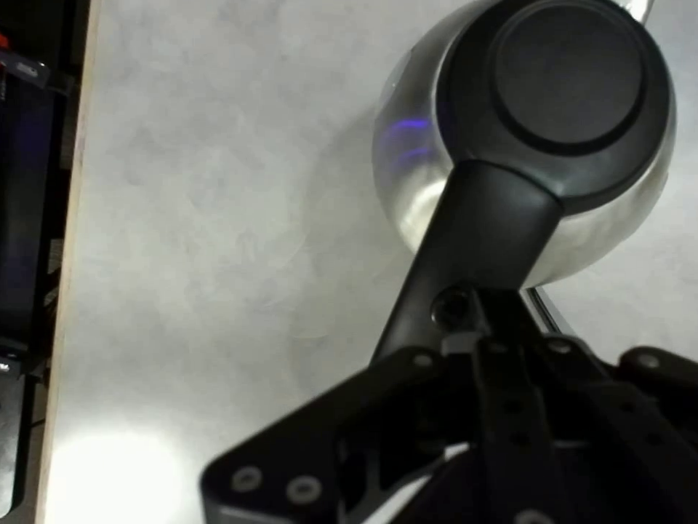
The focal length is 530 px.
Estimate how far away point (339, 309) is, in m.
0.424
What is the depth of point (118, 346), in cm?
43.6
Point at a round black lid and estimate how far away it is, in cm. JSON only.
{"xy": [553, 108], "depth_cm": 18.9}
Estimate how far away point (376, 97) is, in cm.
41.1
